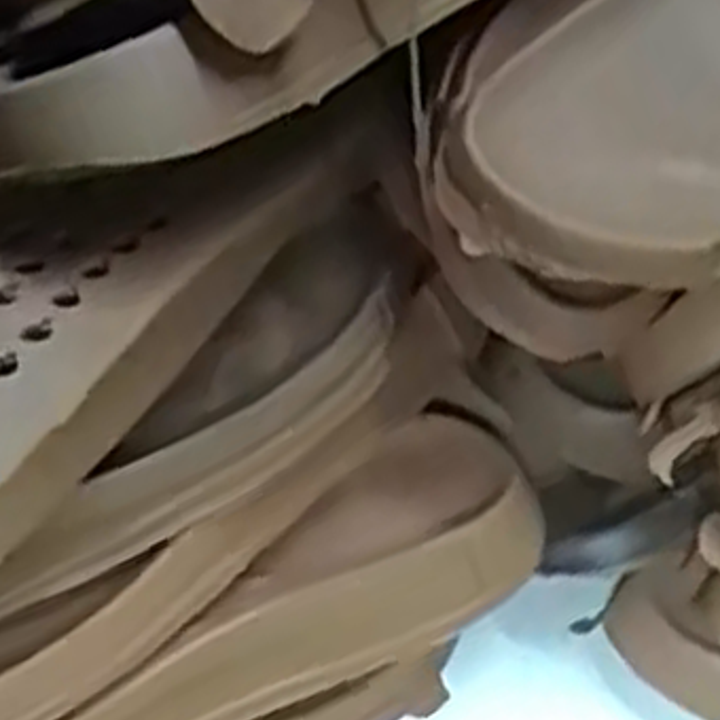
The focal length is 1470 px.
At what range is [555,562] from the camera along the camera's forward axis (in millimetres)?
487

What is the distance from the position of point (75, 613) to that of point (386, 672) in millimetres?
118

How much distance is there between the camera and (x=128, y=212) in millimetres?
400

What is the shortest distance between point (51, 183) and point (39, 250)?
0.063ft

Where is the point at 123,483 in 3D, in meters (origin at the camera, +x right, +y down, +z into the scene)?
(-0.065, 0.034, 0.413)

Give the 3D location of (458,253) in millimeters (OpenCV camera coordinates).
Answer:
(29, -31, 432)

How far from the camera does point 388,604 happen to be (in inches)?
17.66

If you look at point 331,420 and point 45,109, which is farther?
point 331,420

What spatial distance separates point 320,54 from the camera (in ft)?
1.336

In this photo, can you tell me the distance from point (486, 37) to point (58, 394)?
19.7cm

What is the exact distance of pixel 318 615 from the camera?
0.437 m

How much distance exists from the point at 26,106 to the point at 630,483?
243 mm

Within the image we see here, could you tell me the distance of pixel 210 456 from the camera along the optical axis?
1.400 feet

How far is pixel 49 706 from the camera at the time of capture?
394mm

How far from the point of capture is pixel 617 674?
19.78 inches

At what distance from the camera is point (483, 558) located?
46.6 cm

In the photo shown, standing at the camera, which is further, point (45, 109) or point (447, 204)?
point (447, 204)

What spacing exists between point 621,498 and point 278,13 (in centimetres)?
21.3

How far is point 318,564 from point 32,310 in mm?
120

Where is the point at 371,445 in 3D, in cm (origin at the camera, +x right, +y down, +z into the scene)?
(0.4, 2.8, 47.4)

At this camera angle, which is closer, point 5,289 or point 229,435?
point 5,289
